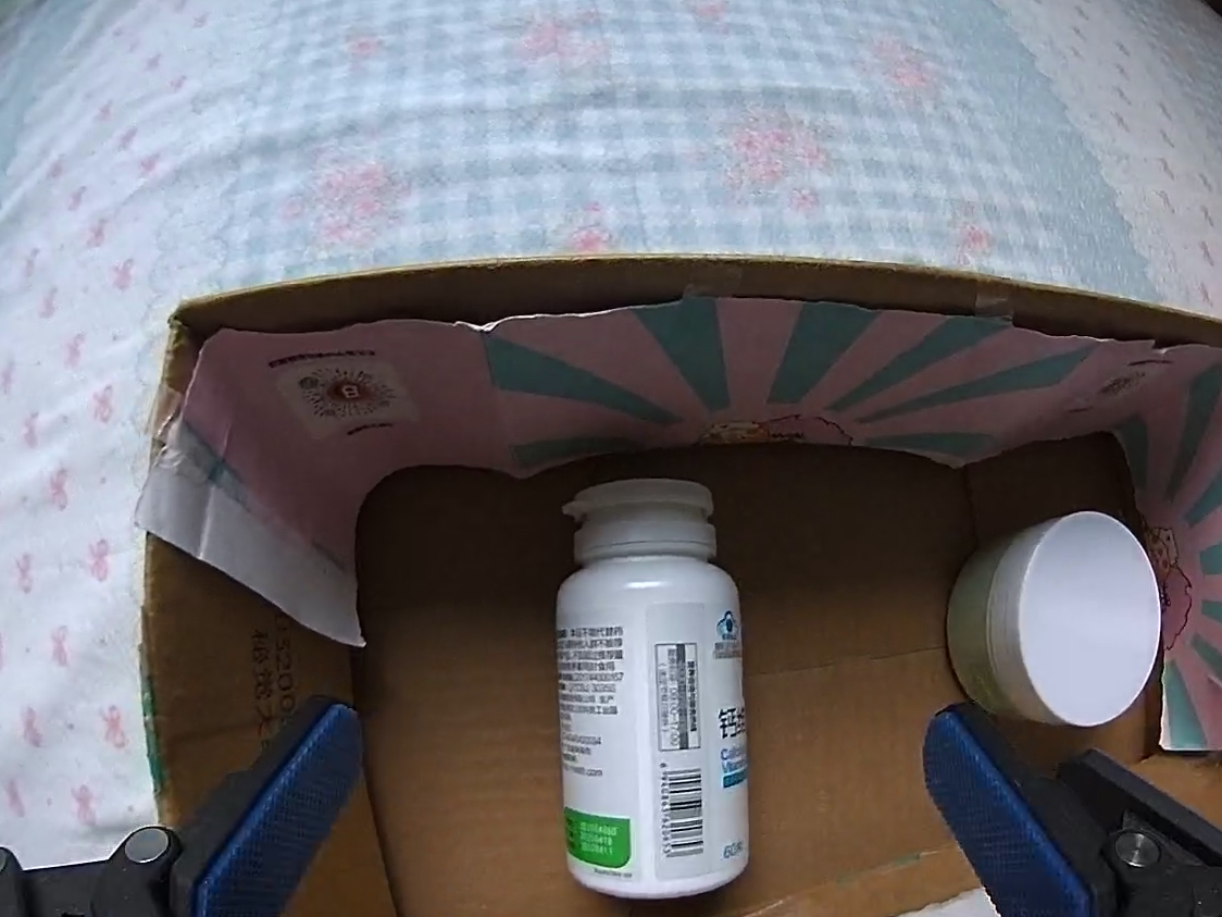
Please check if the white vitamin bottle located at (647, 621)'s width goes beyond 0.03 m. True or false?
True.
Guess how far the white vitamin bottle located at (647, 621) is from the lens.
0.158 m.
